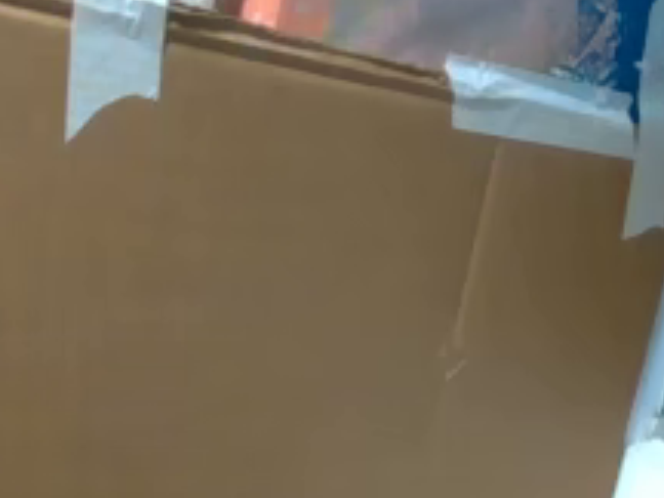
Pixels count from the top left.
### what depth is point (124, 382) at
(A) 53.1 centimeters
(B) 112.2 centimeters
(A)

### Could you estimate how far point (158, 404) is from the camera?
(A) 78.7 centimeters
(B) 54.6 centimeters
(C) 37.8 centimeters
(B)

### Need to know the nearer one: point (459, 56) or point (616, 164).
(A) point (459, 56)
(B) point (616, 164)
(A)

